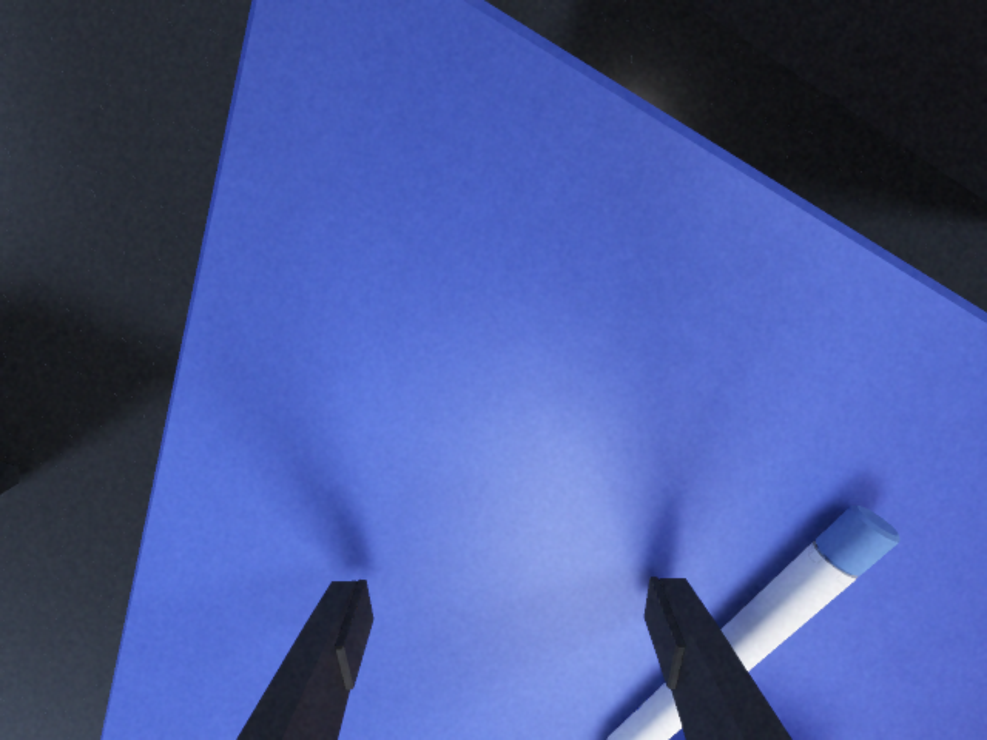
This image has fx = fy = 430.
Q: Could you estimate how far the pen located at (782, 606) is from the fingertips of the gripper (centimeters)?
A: 7.2 cm
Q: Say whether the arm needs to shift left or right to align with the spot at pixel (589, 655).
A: Right
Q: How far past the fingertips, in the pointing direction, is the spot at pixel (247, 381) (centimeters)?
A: 0.8 cm
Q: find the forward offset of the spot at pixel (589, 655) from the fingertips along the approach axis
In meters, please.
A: 0.006 m
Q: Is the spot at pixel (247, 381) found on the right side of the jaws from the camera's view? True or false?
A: False
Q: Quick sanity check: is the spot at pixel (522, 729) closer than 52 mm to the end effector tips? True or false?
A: False
